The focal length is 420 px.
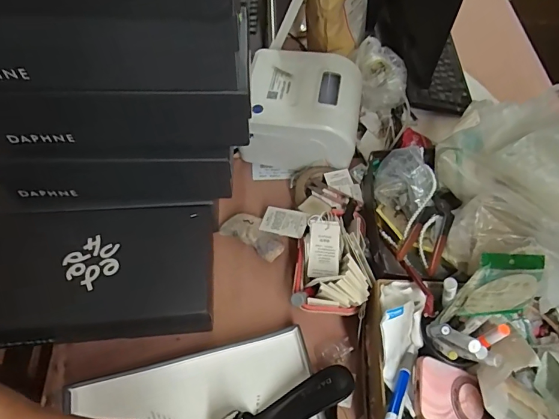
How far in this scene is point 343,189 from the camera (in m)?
0.695

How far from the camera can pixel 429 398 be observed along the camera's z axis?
0.475 meters

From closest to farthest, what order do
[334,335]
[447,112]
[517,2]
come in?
1. [334,335]
2. [447,112]
3. [517,2]

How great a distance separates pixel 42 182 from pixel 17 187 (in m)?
0.036

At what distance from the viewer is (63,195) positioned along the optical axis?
0.592m

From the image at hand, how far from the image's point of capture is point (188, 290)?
1.810 ft

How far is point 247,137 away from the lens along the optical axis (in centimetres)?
54.4

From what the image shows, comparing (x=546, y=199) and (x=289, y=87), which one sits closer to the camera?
(x=546, y=199)

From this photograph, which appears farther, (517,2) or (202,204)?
(517,2)

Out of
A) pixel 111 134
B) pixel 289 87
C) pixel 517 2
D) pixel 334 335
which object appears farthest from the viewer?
pixel 517 2

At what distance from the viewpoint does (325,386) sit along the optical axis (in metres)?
0.517

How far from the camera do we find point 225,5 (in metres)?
0.378

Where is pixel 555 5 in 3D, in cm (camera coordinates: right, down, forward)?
(110.6, -81.9, 163.9)

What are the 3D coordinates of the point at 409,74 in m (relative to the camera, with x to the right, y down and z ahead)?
(0.242, -0.253, 0.779)

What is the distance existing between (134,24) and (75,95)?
11.6 cm

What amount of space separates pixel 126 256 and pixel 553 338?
0.595 meters

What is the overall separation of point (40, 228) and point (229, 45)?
0.367 m

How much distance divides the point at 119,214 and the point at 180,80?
231 mm

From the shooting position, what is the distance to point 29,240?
1.885 ft

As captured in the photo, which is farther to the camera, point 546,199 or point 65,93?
point 546,199

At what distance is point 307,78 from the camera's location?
2.276 ft

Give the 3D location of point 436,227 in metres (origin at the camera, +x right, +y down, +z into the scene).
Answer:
(0.224, 0.026, 0.590)

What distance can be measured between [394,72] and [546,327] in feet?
1.608
